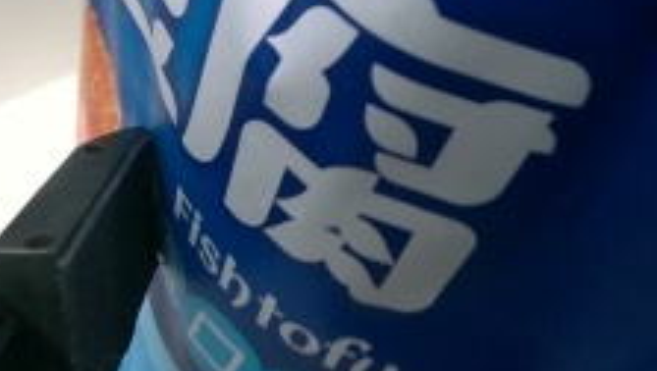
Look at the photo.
the surface at (299, 216) depth estimate = 6.5 cm.
the surface at (269, 325) depth estimate = 7.6 cm.
estimated 3D distance, the surface at (310, 204) to the surface at (369, 363) = 2.1 cm.
sensor-to-surface at (310, 204) distance = 6.4 cm.
Euclidean distance the surface at (478, 337) to the surface at (269, 325) = 2.4 cm.
